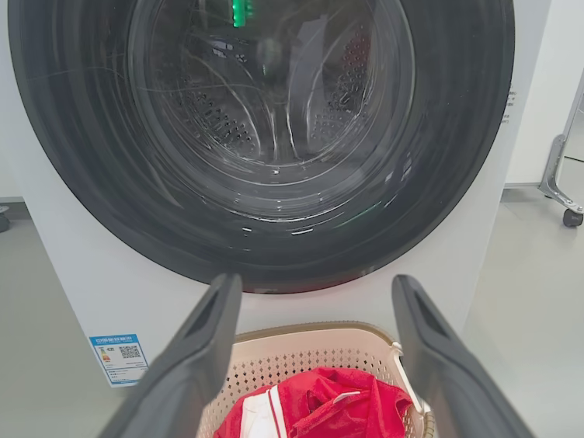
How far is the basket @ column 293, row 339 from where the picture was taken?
21.0 in
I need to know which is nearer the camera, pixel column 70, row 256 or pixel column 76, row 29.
pixel column 76, row 29
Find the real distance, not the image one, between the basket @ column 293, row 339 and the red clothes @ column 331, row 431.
5.1 in
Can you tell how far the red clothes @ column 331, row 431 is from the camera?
17.3 in
